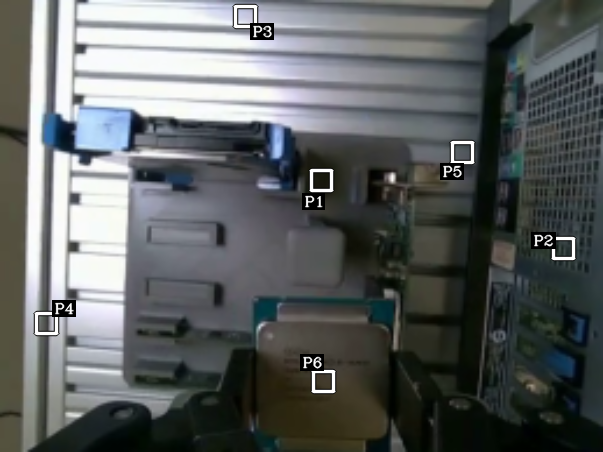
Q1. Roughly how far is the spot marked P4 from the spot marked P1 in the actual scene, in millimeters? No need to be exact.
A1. 257 mm or so.

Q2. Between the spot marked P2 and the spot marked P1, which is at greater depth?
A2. The spot marked P1, it's more distant.

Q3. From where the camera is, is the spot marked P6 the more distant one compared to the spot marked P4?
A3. no

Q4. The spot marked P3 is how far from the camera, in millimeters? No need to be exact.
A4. 372 mm, roughly.

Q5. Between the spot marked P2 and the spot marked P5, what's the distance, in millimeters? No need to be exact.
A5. Roughly 134 mm in a straight line.

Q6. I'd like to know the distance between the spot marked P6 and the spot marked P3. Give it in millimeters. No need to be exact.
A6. I get 317 mm.

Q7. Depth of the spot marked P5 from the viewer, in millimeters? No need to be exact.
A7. Close to 375 mm.

